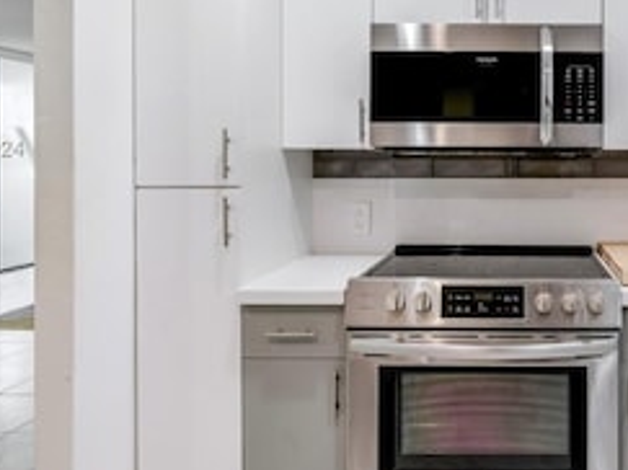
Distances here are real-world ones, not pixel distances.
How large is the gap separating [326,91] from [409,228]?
0.65 meters

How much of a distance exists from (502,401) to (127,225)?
1.21m

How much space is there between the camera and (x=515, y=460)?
80.7 inches

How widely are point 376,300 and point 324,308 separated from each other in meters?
0.18

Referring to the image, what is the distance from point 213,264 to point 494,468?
1.03 m

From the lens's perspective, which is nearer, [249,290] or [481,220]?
[249,290]

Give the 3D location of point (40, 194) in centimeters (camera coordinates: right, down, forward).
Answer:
(-66, -12, 207)

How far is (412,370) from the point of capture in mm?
2106

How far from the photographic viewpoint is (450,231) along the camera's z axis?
2711 millimetres

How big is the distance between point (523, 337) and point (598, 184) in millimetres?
877

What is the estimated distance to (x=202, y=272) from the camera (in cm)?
226

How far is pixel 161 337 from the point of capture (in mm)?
2316

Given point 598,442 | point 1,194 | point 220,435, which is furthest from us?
point 1,194

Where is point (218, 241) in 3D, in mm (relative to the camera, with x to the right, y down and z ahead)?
(-253, 8, 2244)

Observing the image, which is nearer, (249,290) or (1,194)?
(249,290)

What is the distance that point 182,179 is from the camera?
2.24 meters

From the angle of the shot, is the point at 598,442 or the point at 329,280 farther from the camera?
the point at 329,280

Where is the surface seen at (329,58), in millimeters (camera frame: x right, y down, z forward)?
(63, -621, 2452)

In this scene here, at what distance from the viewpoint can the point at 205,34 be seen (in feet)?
7.20

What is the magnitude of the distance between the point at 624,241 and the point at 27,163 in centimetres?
843

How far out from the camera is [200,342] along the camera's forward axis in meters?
2.30

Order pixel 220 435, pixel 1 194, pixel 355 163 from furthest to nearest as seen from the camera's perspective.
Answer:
pixel 1 194 → pixel 355 163 → pixel 220 435

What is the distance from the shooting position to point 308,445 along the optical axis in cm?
227
